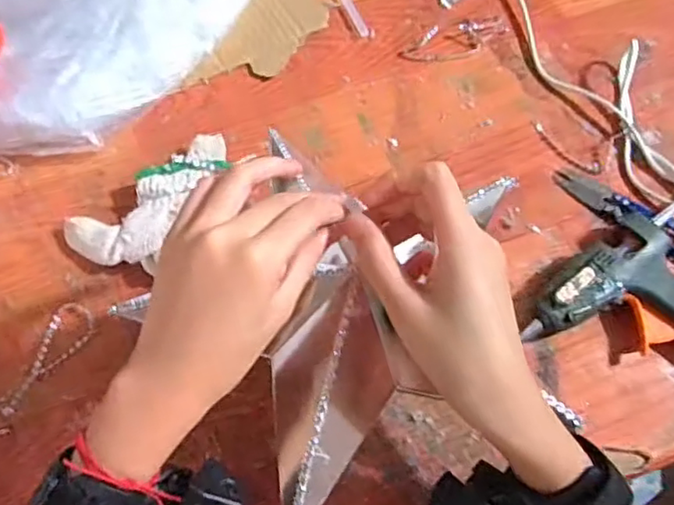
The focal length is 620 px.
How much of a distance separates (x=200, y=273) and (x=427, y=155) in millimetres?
273

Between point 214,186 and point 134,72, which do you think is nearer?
point 214,186

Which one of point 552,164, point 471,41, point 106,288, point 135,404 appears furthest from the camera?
point 471,41

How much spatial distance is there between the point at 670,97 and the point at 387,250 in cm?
37.8

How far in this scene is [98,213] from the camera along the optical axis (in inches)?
18.67

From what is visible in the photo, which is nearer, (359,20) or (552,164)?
(552,164)

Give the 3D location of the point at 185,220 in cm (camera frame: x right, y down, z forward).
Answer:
(-7.4, -1.5, 30.0)

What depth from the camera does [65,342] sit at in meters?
0.429

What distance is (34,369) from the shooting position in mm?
422

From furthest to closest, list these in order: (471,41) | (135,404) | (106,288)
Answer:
(471,41) → (106,288) → (135,404)

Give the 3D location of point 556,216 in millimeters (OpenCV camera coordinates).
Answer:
(167, -27, 477)

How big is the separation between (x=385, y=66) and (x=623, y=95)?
200 mm

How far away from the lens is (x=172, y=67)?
1.644ft

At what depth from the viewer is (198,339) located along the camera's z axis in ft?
0.908

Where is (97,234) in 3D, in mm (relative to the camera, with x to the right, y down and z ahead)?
(-175, -12, 446)

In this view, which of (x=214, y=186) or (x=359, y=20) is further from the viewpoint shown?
(x=359, y=20)

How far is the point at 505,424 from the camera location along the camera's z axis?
0.897 feet

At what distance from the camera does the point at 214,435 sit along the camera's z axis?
405mm

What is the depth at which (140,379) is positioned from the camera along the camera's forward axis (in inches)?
11.31

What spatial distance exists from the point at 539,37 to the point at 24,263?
475mm

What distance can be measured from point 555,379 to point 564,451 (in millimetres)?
138

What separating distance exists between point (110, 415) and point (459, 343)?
16.6cm

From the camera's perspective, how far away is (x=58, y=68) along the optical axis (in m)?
0.471
